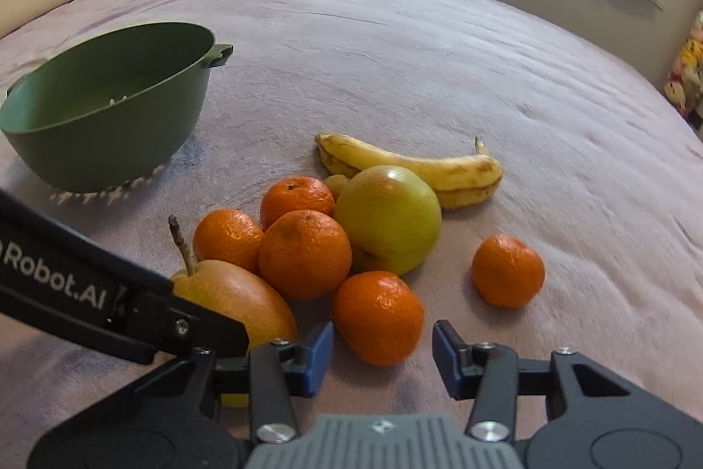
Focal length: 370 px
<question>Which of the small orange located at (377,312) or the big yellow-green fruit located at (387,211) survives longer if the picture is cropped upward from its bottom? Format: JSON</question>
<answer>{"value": "the big yellow-green fruit"}</answer>
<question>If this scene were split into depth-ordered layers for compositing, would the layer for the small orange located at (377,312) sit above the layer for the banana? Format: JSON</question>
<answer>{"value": "yes"}</answer>
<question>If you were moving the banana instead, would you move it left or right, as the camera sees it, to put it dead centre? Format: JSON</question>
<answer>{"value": "left"}</answer>
